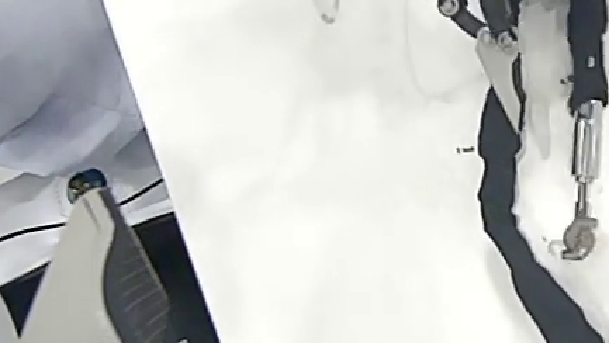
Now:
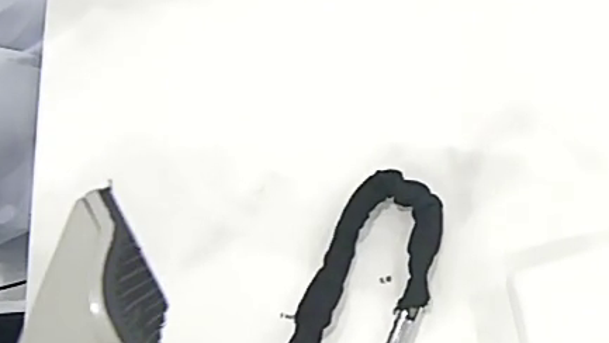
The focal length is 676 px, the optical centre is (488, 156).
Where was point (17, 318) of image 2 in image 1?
[164, 222]
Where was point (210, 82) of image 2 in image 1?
out of view
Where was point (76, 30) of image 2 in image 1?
out of view
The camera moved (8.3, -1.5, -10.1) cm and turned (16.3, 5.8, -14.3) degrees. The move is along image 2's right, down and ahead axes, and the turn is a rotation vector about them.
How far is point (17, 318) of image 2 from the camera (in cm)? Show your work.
Same point in image 1: (164, 222)
Lens distortion: too large to triangulate
Estimated depth: about 78.0 cm
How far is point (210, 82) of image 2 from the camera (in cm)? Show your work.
Same point in image 1: out of view, so can't triangulate
Estimated depth: about 62.7 cm
